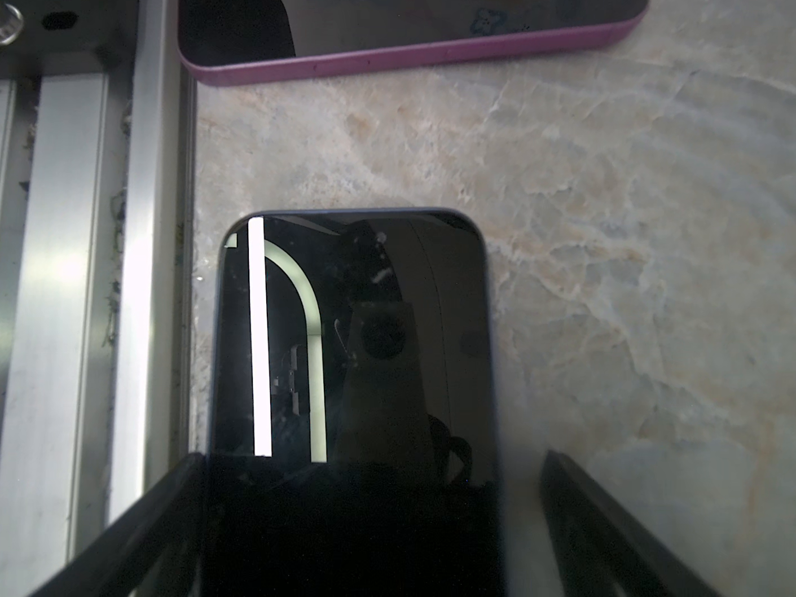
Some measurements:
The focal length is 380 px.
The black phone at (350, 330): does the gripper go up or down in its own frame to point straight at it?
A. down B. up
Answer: B
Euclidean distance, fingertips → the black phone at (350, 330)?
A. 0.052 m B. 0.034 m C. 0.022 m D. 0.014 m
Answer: B
